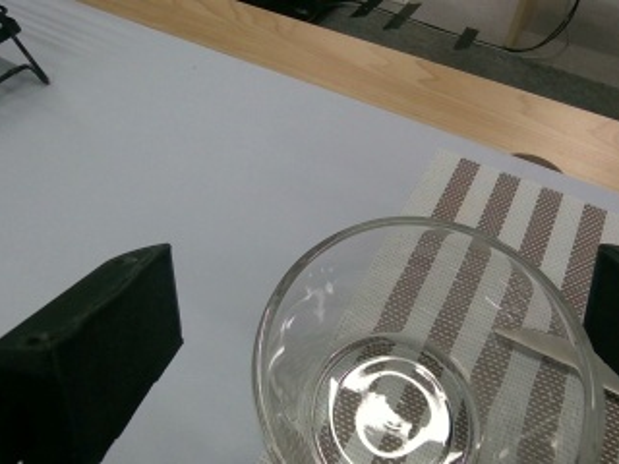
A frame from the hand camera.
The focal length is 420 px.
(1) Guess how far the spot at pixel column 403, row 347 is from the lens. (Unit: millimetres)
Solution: around 168 mm
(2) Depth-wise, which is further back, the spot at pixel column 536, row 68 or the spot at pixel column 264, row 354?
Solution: the spot at pixel column 536, row 68
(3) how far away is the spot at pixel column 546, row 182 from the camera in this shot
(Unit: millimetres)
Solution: around 215 mm
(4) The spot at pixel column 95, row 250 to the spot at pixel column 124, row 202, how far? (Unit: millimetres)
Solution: around 30 mm
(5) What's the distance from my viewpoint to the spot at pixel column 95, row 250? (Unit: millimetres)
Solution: around 214 mm
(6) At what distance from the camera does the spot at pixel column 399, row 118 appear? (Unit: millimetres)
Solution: around 249 mm
